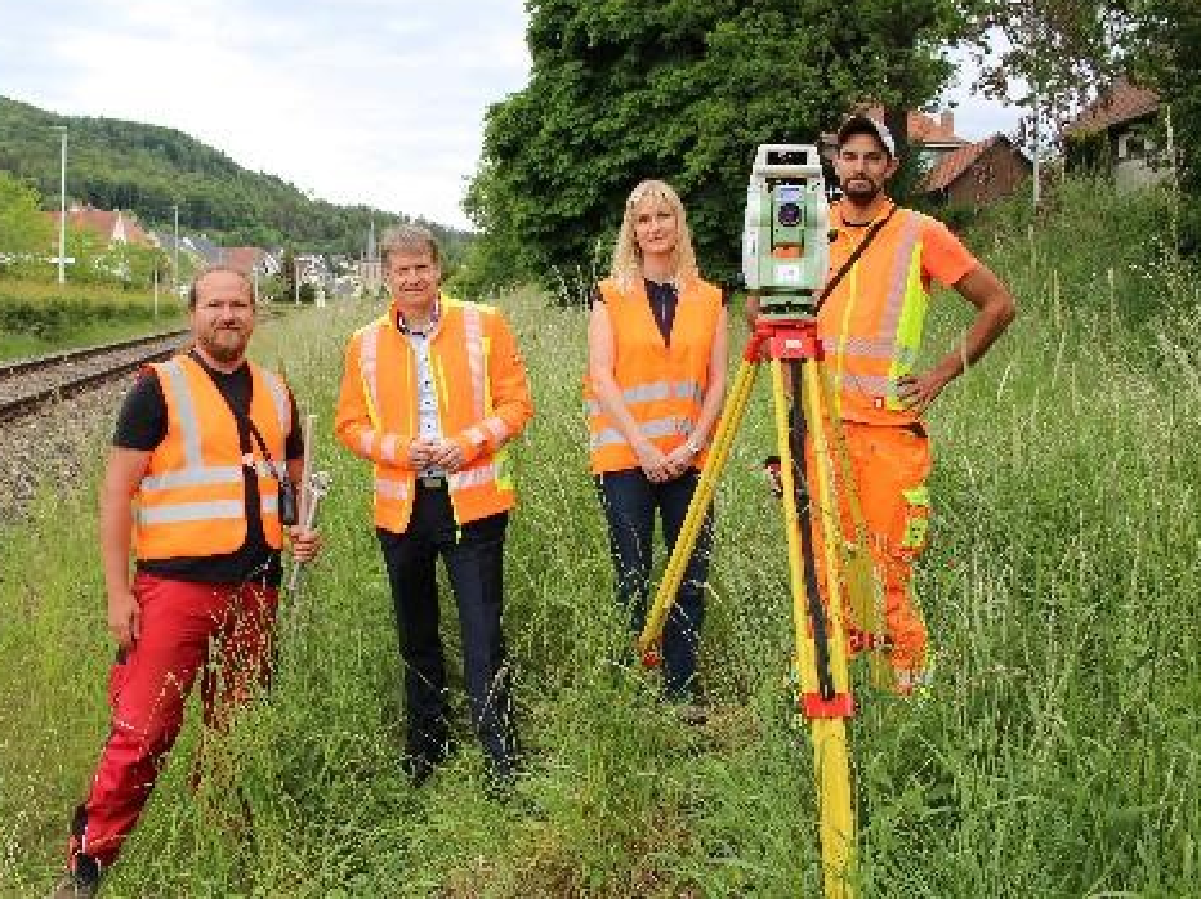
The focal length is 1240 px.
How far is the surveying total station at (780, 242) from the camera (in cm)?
262.3
